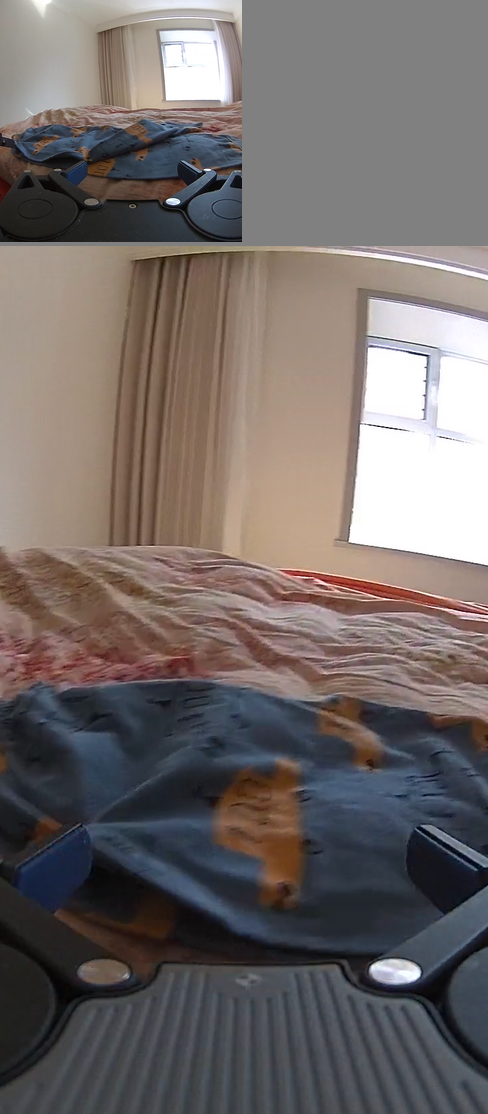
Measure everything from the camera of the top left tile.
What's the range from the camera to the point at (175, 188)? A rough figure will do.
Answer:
roughly 6 in
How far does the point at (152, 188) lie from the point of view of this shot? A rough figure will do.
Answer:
roughly 6 in
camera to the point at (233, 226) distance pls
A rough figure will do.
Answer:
roughly 1 in
